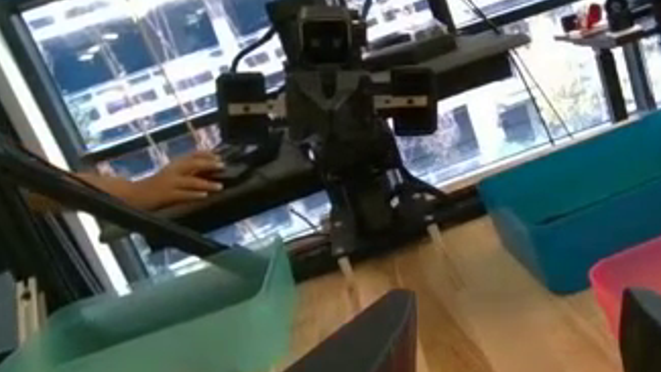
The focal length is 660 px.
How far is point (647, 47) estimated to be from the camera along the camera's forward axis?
325.4 centimetres

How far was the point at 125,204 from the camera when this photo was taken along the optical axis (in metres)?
0.766

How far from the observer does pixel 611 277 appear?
1.288 ft

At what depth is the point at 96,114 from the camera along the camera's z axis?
11.770ft

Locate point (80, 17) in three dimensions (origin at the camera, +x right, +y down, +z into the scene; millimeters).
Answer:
(-1168, -806, 3469)

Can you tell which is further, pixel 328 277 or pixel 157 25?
pixel 157 25

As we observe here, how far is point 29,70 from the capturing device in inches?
135.04

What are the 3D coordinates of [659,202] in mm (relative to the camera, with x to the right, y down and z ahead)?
(263, 13, 490)

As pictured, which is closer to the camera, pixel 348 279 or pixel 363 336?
pixel 363 336

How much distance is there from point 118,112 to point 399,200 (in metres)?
3.038

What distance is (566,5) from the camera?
3388 mm

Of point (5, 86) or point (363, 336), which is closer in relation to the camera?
point (363, 336)

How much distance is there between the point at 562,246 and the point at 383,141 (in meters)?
0.292

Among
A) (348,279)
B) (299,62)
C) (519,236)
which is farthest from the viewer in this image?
(348,279)

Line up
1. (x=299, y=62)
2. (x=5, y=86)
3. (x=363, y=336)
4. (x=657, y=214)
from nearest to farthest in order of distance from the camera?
1. (x=363, y=336)
2. (x=657, y=214)
3. (x=299, y=62)
4. (x=5, y=86)

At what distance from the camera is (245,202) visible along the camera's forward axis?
3.764 ft

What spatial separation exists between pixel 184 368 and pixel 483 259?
0.290 metres

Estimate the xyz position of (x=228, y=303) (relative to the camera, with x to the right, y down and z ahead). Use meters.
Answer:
(-0.108, 0.131, 0.764)

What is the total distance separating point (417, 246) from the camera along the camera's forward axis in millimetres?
749

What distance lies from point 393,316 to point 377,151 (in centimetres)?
65.7

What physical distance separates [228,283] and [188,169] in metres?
0.436

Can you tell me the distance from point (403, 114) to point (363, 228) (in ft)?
0.679

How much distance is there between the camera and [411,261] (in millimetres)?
706
